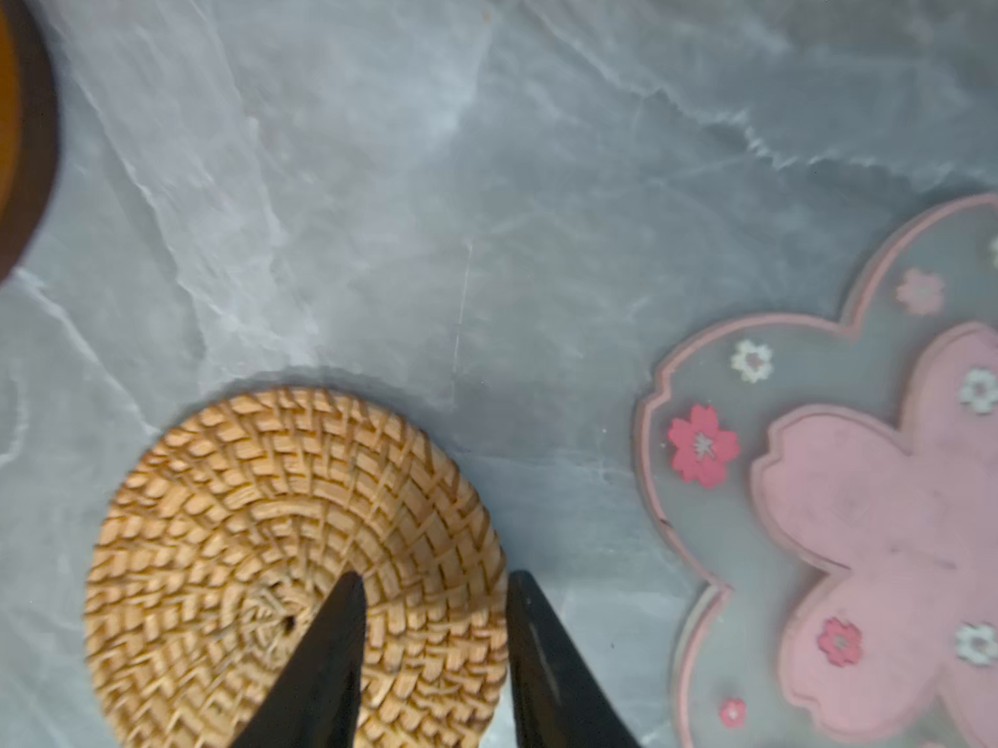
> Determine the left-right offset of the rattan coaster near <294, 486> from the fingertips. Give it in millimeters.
37 to the left
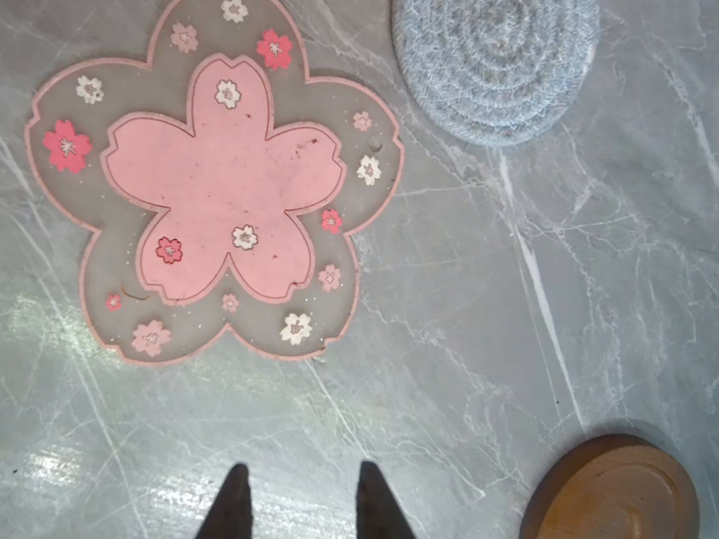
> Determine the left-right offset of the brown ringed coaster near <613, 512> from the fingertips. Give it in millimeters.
170 to the right
